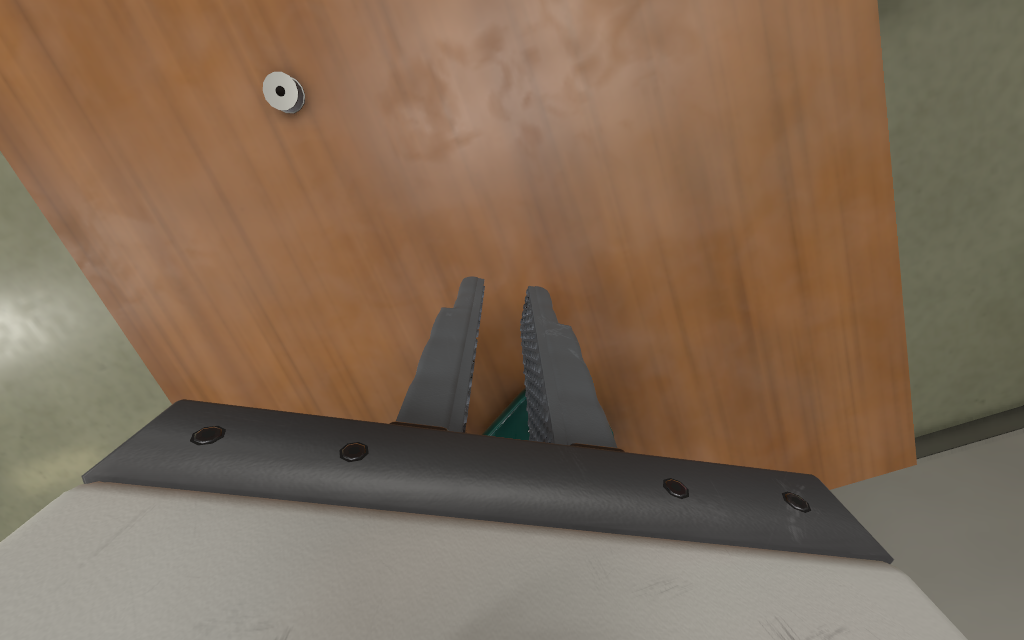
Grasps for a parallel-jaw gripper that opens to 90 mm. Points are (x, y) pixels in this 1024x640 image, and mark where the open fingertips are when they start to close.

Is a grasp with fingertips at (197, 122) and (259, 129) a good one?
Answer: No

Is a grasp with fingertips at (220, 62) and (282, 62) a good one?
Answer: No

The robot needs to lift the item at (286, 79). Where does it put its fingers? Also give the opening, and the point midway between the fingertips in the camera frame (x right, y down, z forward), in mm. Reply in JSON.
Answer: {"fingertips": [[277, 128], [297, 59]], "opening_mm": 42, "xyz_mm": [-138, -139, 245]}

